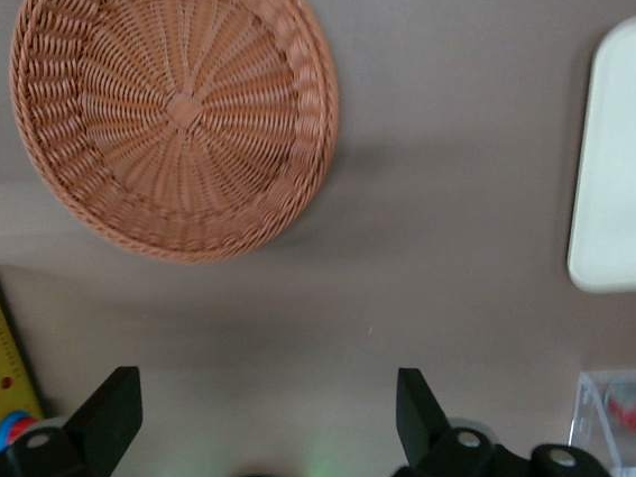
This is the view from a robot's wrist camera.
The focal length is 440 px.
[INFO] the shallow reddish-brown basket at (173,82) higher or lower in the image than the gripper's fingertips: higher
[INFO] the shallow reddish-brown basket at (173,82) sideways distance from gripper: 11.2 centimeters left
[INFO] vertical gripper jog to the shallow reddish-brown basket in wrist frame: 15.4 centimeters up
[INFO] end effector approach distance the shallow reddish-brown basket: 28.0 centimeters
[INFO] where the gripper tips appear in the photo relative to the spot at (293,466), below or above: above
